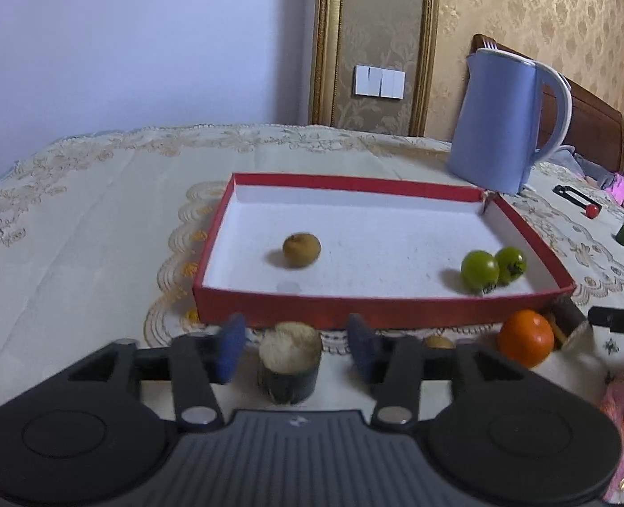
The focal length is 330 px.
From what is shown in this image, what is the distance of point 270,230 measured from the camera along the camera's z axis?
310 mm

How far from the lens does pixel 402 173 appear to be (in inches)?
18.99

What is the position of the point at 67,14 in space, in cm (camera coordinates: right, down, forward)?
(-66.7, -65.0, 54.2)

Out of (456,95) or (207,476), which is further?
(456,95)

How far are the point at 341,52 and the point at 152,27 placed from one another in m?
0.531

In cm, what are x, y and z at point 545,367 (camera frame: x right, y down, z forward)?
(17.4, 8.6, 19.3)

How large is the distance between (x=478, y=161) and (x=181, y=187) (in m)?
0.441

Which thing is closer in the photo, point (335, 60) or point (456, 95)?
point (335, 60)

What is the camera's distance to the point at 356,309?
204 millimetres

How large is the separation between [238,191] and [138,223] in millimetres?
111

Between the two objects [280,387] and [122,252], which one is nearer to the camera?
[280,387]

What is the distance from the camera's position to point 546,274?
10.41 inches

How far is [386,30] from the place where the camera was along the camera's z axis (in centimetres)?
79.0

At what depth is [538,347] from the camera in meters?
0.178

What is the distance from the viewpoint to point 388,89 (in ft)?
2.924

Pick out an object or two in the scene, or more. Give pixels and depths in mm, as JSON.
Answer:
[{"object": "brown round fruit", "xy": [301, 249], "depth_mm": 254}, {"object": "dark-skinned cut cylinder", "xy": [290, 368], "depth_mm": 144}, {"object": "orange", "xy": [526, 337], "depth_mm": 183}, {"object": "red-walled box", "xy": [378, 314], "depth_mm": 208}]

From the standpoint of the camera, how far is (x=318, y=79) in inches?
31.92

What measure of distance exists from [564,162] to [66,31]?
1855mm
